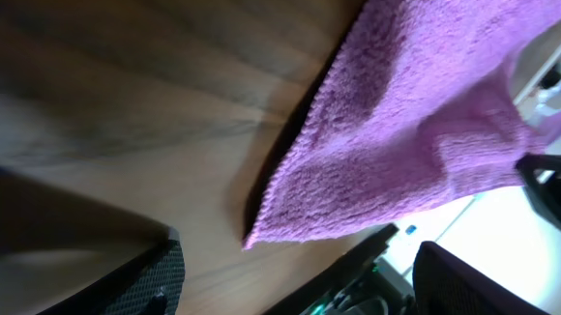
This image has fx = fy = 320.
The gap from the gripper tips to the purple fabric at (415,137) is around 134mm.
